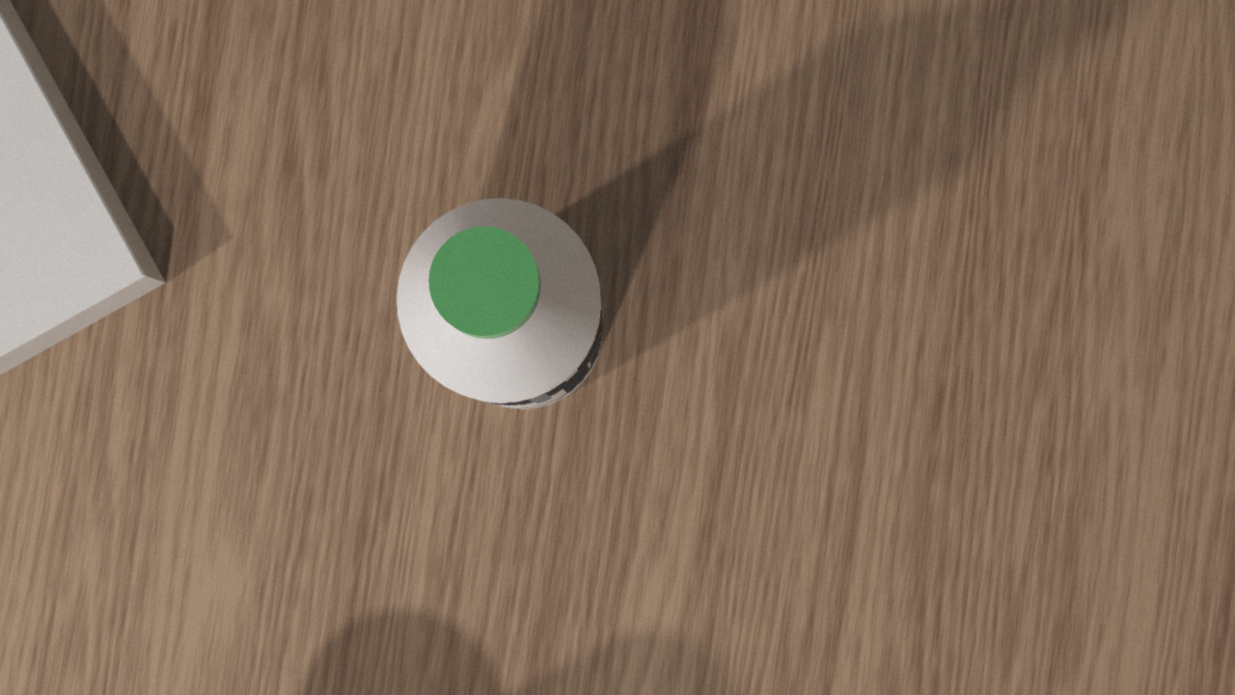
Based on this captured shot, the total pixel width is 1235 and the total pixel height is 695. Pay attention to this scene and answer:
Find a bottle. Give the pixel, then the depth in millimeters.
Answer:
(502, 304), 418 millimeters

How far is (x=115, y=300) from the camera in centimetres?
58.5

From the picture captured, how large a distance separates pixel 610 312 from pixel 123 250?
185mm

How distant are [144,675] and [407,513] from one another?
0.119 m

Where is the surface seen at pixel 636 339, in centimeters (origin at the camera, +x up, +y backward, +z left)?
(0.3, -60.1, -0.7)

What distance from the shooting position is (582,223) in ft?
1.980

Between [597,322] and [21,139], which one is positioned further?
[21,139]

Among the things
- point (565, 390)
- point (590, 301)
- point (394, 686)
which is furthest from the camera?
point (394, 686)

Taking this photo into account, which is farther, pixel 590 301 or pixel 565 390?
pixel 565 390

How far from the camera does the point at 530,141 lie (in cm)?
60.5

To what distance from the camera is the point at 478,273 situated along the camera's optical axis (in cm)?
41.8

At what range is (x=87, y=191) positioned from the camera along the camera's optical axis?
576 mm

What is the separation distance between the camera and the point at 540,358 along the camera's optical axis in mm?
457

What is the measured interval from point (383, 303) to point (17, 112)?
15.3 cm

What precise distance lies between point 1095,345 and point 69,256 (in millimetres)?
394

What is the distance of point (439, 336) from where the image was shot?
0.451 m

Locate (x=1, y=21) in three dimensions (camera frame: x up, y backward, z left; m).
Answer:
(0.123, -0.580, 0.232)

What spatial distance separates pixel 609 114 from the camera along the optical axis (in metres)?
0.606
